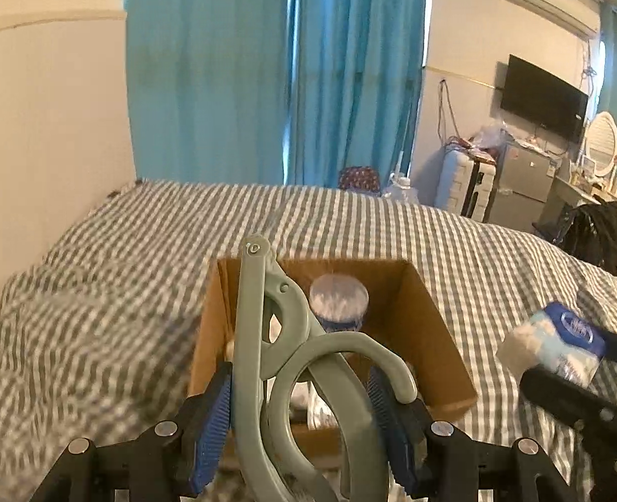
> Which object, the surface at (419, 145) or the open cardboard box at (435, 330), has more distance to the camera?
The surface at (419, 145) is deeper.
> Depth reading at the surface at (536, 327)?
It's roughly 12 cm from the lens.
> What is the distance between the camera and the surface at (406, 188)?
Roughly 164 cm.
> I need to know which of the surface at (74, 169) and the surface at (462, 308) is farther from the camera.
The surface at (74, 169) is further.
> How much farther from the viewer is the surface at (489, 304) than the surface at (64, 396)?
19 cm farther.
